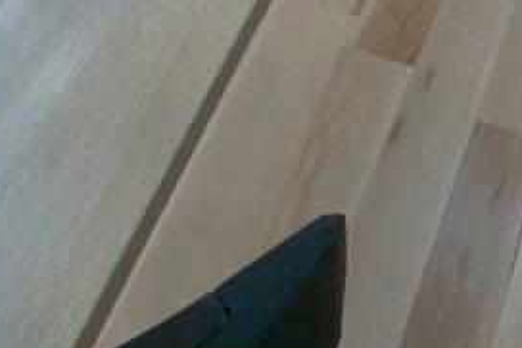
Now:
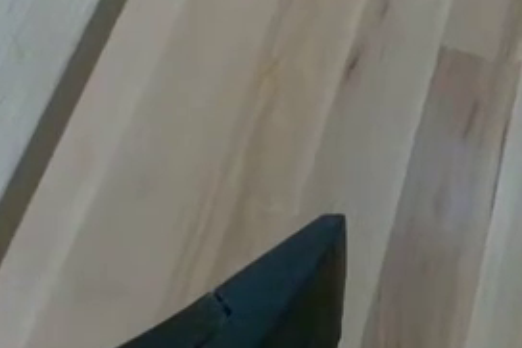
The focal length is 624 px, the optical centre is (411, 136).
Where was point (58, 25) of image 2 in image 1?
[176, 110]
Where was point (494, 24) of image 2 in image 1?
out of view
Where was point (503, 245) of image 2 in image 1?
[520, 307]
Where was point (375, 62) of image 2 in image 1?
[416, 129]
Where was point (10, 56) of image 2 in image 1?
[137, 133]
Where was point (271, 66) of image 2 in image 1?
[324, 125]
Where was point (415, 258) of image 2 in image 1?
[439, 312]
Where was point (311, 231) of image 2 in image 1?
on the gripper
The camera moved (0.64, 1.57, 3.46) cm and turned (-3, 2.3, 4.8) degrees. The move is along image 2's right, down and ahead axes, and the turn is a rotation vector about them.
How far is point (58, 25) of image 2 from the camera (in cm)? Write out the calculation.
In image 1: (176, 110)
Lens distortion: small
Corrected for the turn = (176, 110) rotated by (3, -2.3, -4.8) degrees = (143, 98)
Parallax in x = 143 − 58 = 85 px
Pixels from centre = 143 − 411 = -268 px
Depth = (focal length × move right − pixels from centre × move ahead) / parallax = (624 × 0.64 − (-268) × 3.46) / 85 = (399.36 − (-927.28)) / 85 = 1326.64 / 85 = 15.6 cm
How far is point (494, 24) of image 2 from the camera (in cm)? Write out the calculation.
In image 1: out of view, so can't triangulate
Depth by eye ≈ 33.3 cm
